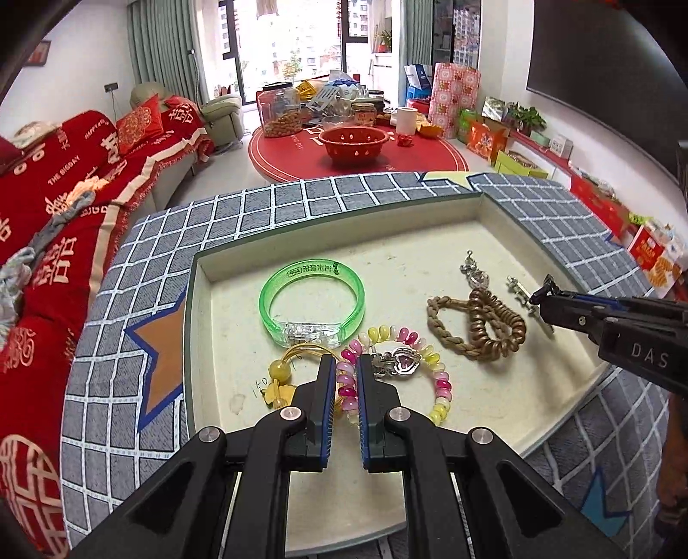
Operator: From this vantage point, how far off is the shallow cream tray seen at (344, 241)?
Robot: 23 centimeters
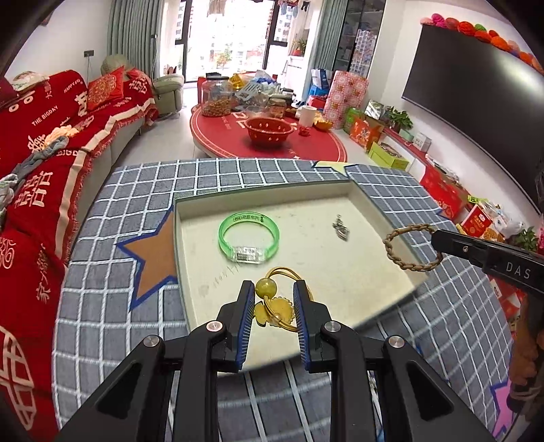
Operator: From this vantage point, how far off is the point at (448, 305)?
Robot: 23 centimeters
